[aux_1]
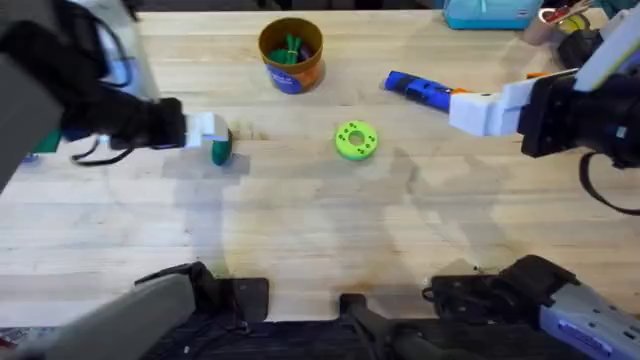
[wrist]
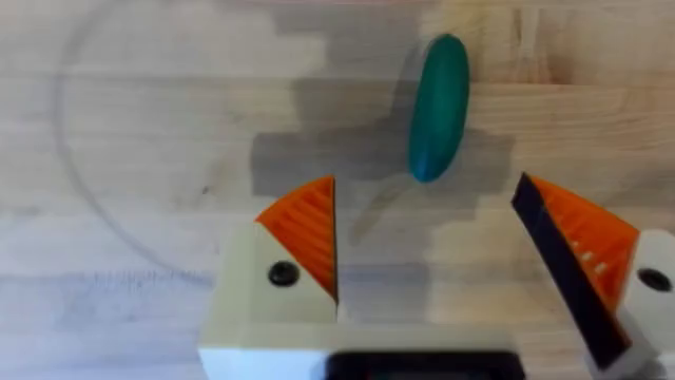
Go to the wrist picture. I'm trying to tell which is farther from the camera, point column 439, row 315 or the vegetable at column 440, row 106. The farther one is point column 439, row 315.
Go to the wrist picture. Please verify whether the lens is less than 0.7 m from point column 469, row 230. Yes
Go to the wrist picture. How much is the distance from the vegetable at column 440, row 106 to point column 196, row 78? Estimated: 0.153 m.
